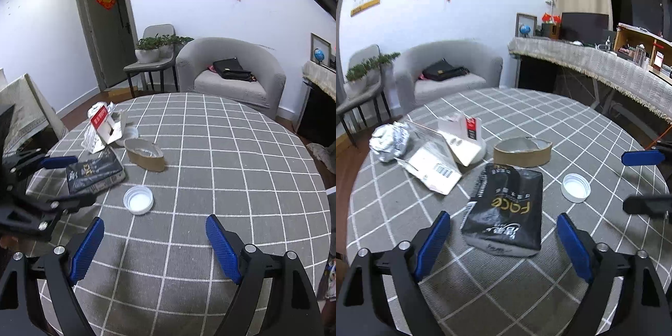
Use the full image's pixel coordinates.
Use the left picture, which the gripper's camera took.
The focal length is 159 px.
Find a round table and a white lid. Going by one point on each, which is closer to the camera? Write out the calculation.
Round table: at (233, 155), depth ≈ 19.7 cm
White lid: at (139, 200), depth ≈ 17.1 cm
Comparison: 17.1 < 19.7
Closer to the camera: white lid
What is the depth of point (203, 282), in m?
0.11
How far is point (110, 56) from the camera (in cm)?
192.5
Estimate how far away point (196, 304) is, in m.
0.10
